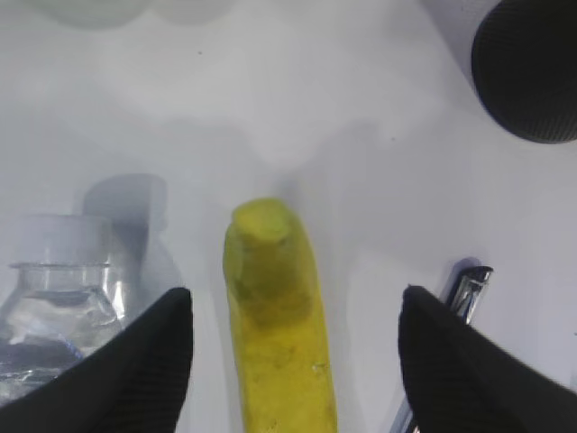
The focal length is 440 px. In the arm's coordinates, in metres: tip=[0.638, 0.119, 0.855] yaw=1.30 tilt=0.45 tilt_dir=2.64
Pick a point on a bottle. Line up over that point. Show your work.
Bottle: pixel (59, 317)
Where the gripper would land: (280, 293)
Gap right in the picture ≈ -0.078 m
Gap up in the picture ≈ -0.008 m
Picture right, in the arm's axes = (cos(yaw), sin(yaw)) = (cos(1.30), sin(1.30)) = (0.267, 0.964)
Picture up, in the arm's axes = (-sin(yaw), cos(yaw)) = (-0.964, 0.267)
Move = gap right * picture right + gap up * picture up = -0.078 * (0.267, 0.964) + (-0.008) * (-0.964, 0.267) = (-0.013, -0.077) m
New position = tip + move = (0.638, 0.119) + (-0.013, -0.077) = (0.625, 0.042) m
Length of the move = sqrt((-0.013)^2 + (-0.077)^2) = 0.078 m
Lined up before the move (within 0.02 m)? 0.078 >= 0.02, so no
